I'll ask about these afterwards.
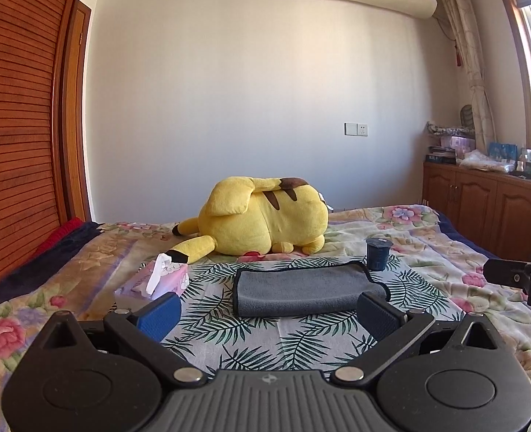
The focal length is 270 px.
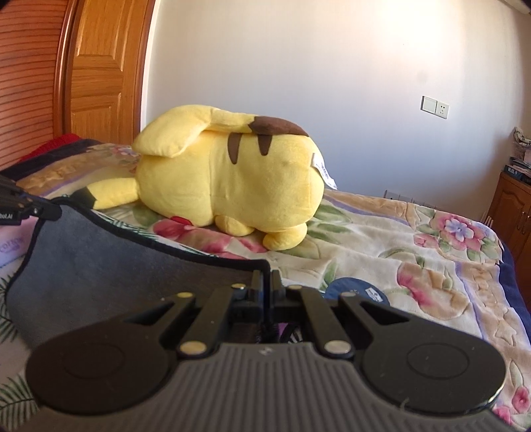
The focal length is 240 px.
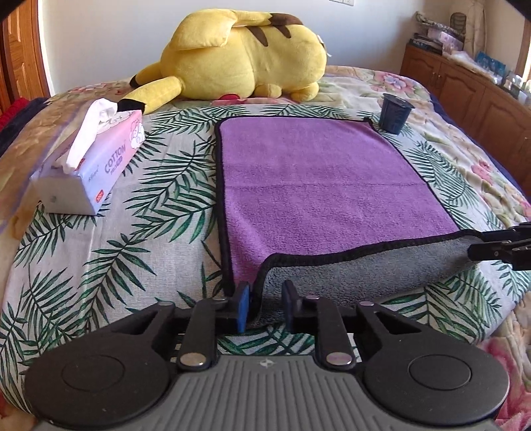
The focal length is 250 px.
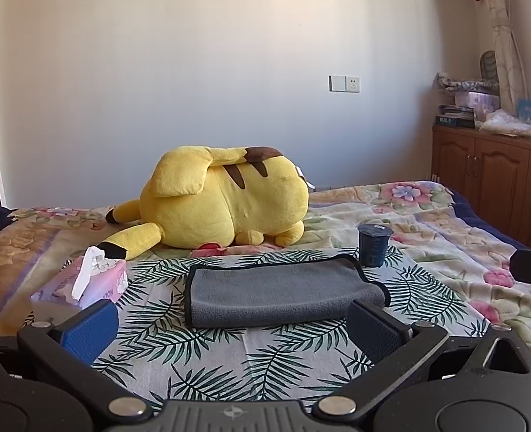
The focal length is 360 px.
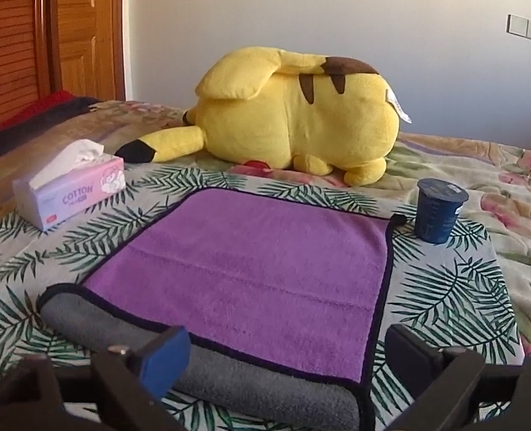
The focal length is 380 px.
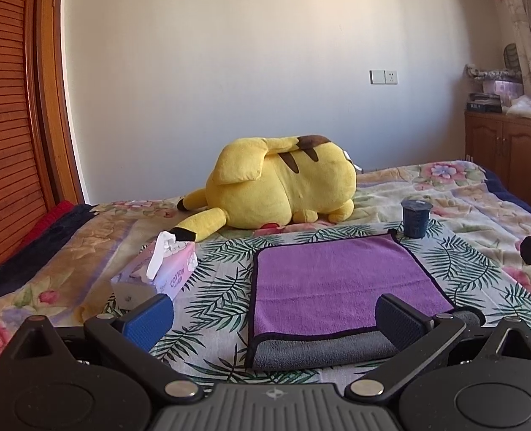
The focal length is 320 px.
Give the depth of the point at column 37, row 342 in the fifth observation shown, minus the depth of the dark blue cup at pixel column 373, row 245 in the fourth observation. -0.35 m.
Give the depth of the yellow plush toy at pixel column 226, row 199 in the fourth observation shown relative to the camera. 0.77 m.
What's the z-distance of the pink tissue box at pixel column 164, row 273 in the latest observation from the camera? 0.45 m.
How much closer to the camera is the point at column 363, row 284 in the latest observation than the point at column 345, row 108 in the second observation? 0.75 m.
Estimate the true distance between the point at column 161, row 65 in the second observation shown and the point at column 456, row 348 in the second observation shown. 1.93 m.
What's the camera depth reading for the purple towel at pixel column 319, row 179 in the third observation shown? 0.27 m.
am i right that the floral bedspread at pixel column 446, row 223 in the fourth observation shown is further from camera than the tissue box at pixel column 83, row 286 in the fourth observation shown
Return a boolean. True
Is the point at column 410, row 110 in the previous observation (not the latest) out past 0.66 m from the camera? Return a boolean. True
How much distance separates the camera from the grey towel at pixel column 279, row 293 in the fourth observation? 0.53 m.
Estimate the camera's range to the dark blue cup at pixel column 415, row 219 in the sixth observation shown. 0.58 m.
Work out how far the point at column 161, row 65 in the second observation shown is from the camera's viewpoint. 1.40 m.
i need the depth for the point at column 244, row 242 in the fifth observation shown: 0.43 m.
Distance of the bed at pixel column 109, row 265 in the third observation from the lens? 0.18 m.
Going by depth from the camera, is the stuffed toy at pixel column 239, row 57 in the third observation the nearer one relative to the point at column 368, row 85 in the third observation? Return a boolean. True
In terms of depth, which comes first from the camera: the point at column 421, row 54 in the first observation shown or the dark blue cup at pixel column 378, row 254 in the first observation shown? The dark blue cup at pixel column 378, row 254 in the first observation shown.
